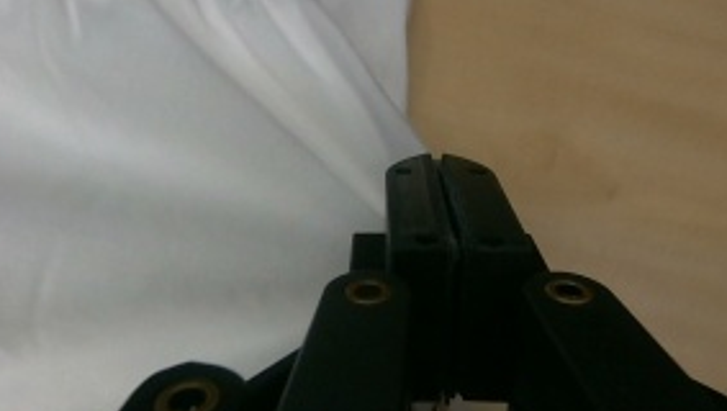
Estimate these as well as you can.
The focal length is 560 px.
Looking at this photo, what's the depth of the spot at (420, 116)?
Depth: 18.3 centimeters.
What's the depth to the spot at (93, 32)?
Looks like 18.7 centimeters.
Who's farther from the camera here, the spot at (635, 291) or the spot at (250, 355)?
The spot at (635, 291) is more distant.
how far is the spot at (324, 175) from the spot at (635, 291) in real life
They're about 9.7 centimeters apart.
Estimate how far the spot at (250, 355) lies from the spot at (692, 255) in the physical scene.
About 13.2 centimeters.
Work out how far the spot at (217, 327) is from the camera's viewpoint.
Depth: 13.8 centimeters.
